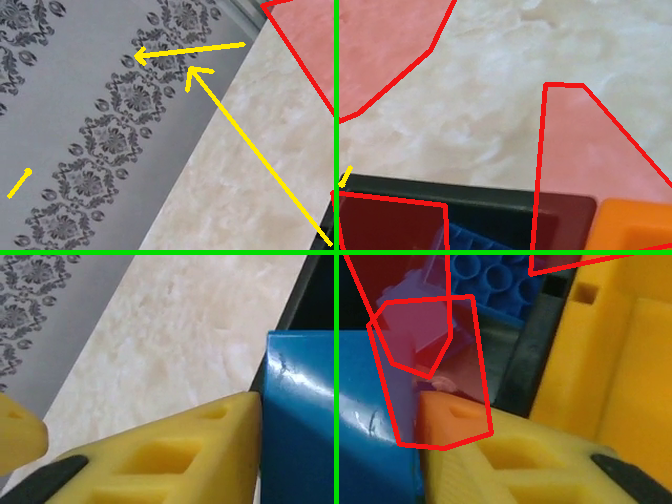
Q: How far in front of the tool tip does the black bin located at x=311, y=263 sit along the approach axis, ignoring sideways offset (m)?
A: ~0.119 m.
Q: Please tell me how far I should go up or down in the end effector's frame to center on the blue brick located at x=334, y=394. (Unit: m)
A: 0.008 m up.
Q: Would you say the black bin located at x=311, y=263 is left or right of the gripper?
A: Left.
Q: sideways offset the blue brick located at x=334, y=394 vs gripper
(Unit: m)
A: 0.001 m to the left.
